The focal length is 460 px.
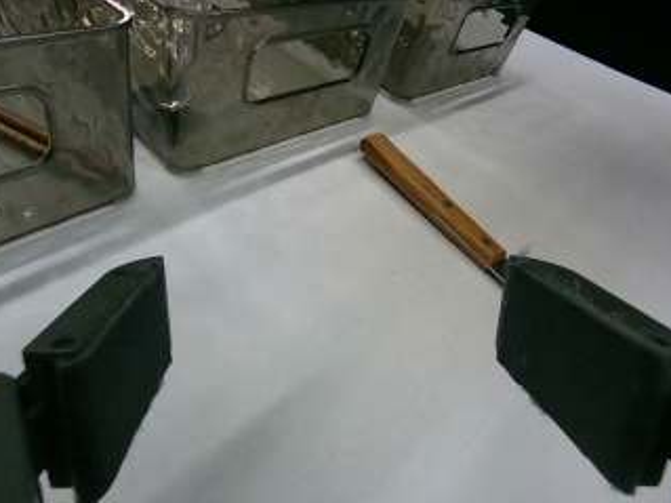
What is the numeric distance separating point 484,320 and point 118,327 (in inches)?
6.51

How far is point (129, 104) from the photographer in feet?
0.549

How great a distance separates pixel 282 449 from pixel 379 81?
0.736ft

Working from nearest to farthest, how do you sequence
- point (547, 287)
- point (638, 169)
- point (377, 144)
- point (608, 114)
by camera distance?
point (547, 287) → point (377, 144) → point (638, 169) → point (608, 114)

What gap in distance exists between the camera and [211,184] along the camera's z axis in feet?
0.718

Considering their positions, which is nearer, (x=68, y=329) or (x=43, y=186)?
(x=68, y=329)

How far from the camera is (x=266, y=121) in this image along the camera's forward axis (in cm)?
23.1

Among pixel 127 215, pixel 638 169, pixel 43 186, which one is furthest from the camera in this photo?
pixel 638 169

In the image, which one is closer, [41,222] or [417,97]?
[41,222]

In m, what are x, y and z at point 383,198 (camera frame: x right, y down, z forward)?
(0.025, -0.028, 0.246)

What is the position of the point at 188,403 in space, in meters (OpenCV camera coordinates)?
(-0.047, 0.048, 0.142)

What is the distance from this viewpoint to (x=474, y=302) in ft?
0.686

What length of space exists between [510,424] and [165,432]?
0.393 feet

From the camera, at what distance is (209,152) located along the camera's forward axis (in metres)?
0.217

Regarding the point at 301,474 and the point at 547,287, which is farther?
the point at 301,474

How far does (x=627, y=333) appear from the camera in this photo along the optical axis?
0.070 m

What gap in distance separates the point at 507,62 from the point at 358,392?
1.307 ft

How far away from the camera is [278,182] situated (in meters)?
0.233

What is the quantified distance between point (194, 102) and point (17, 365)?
0.121 metres

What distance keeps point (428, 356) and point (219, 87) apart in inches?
5.59

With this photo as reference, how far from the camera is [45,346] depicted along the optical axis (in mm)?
61

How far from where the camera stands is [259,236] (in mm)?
202

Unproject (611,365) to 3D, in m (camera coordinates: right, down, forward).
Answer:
(0.041, 0.017, 0.072)
